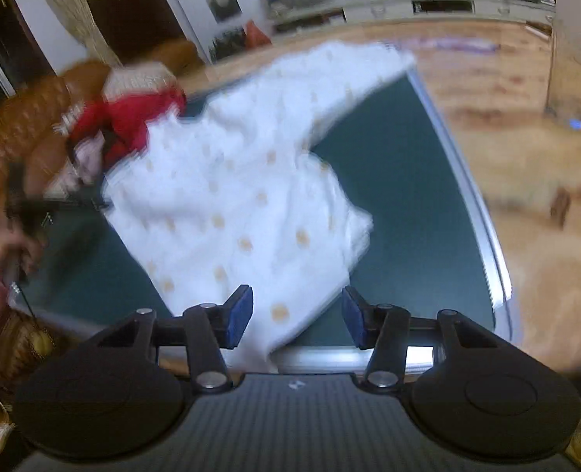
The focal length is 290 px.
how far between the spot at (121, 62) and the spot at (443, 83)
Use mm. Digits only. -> 3558
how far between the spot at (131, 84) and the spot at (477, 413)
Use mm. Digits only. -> 1812
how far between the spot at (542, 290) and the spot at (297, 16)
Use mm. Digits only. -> 2240
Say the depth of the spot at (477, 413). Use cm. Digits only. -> 4.1
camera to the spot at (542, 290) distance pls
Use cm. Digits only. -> 17.4
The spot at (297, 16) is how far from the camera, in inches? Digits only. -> 66.2
